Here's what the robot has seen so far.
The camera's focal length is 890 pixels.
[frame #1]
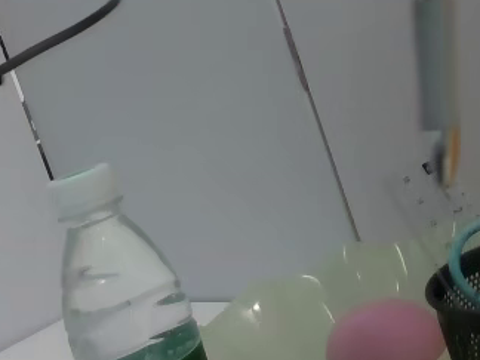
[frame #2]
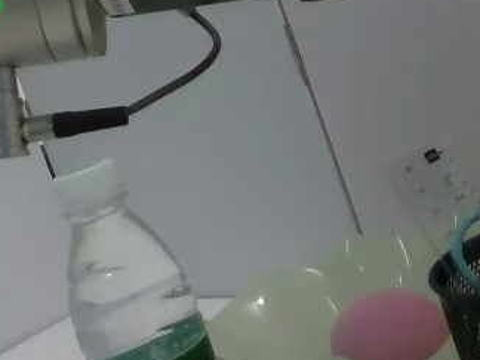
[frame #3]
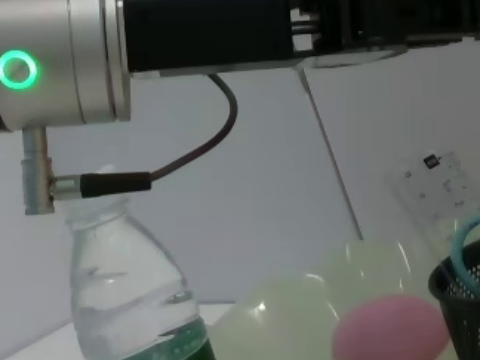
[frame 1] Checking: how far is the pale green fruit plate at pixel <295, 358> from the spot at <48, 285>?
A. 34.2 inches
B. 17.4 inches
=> B. 17.4 inches
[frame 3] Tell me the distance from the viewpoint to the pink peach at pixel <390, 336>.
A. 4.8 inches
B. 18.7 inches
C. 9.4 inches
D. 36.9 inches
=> B. 18.7 inches
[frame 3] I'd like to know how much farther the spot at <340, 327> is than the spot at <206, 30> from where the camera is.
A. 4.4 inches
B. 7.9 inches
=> B. 7.9 inches
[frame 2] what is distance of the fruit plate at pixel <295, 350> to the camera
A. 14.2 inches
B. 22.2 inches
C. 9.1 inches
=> B. 22.2 inches
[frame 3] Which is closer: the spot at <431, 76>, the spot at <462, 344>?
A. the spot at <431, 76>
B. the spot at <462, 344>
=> B. the spot at <462, 344>
